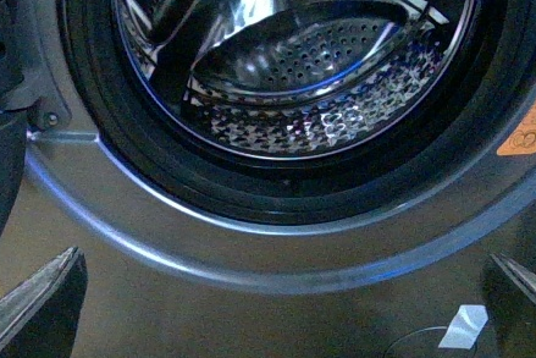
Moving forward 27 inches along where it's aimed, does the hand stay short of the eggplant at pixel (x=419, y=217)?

I can't spot any eggplant.

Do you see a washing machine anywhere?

Yes

